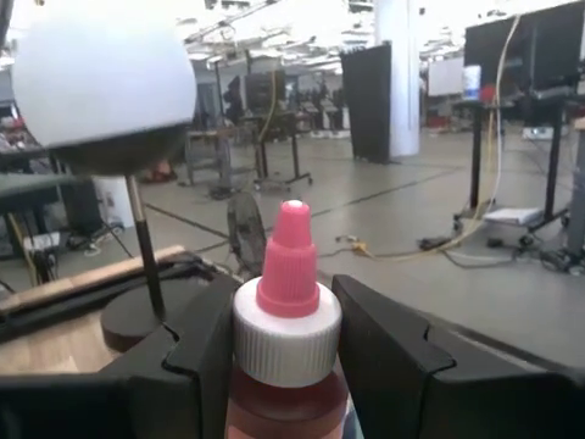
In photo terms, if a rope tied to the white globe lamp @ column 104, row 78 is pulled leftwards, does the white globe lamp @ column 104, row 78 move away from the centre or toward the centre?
Away from the centre.
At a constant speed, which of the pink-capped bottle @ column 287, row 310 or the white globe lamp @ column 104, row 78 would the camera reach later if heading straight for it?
The white globe lamp.
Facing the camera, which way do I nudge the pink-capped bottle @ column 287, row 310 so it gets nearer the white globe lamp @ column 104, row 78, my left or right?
Right.
